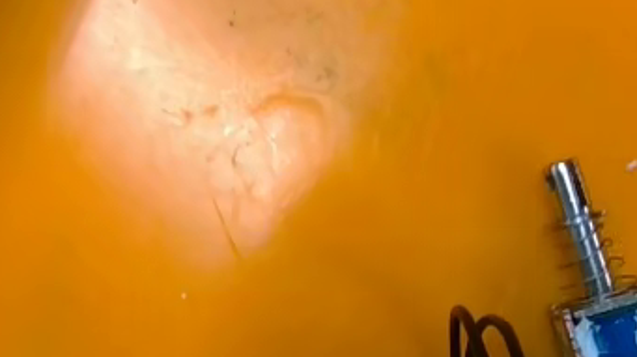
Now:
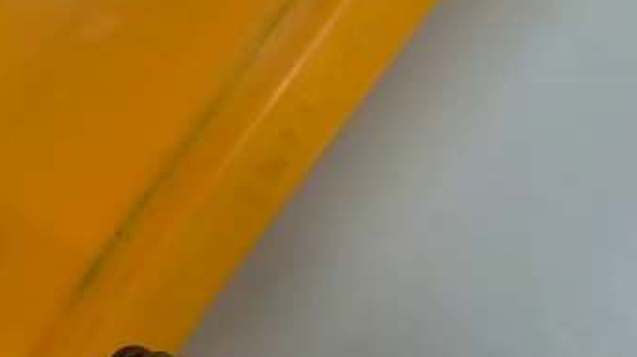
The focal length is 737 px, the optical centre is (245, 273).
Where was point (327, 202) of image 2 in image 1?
out of view
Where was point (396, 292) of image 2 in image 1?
out of view
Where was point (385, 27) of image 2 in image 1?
out of view
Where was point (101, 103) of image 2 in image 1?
out of view
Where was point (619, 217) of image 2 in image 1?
out of view
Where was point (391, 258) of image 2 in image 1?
out of view
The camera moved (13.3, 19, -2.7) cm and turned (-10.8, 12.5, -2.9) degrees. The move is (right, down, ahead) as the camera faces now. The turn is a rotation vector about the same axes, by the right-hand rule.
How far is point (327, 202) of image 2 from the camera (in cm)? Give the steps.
Same point in image 1: out of view, so can't triangulate
Depth ≈ 22.1 cm
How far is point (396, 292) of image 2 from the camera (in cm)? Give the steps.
Same point in image 1: out of view, so can't triangulate
Depth ≈ 22.9 cm
